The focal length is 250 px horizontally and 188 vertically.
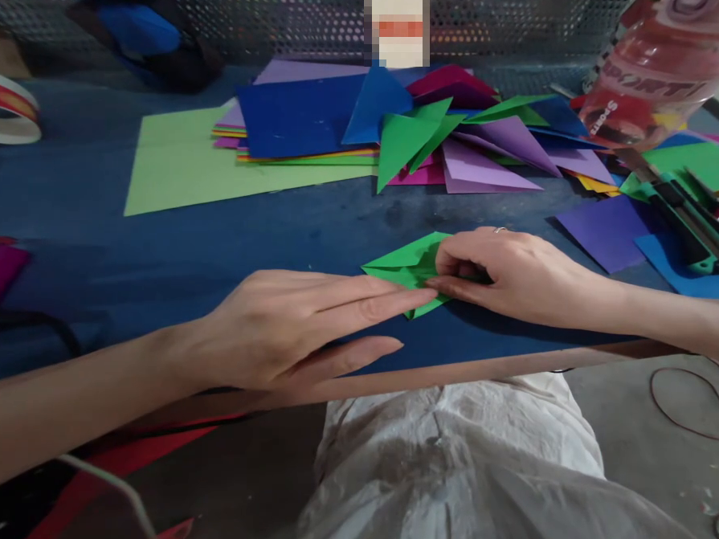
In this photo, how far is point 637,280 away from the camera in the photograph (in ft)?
0.50

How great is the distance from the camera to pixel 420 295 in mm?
157

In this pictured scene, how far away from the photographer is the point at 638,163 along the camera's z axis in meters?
0.18

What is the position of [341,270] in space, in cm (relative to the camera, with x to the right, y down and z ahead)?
(-1.3, 0.2, 22.6)

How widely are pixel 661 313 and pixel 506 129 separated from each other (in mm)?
242

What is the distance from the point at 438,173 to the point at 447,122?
0.206 ft

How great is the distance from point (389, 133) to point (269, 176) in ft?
0.45

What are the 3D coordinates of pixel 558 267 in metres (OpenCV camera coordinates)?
(0.116, -0.001, 0.123)

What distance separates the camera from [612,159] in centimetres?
20.9

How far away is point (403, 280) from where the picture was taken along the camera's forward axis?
20.9cm

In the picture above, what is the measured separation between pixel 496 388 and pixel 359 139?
1.579ft

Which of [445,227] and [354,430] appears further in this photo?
[354,430]

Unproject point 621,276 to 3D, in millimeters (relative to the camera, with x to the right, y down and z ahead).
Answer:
(217, 9, 157)

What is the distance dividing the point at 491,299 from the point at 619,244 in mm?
156

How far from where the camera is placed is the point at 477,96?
25.0 centimetres

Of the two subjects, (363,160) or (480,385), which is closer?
(363,160)

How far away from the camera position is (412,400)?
0.37 meters

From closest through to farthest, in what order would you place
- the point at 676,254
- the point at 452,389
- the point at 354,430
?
1. the point at 676,254
2. the point at 452,389
3. the point at 354,430

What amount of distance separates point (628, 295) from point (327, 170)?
11.95 inches

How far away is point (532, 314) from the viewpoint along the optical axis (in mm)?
130

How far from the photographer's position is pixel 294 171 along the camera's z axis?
296mm

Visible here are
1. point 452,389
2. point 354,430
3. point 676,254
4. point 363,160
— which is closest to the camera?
point 676,254

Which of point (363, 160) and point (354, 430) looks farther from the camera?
point (354, 430)
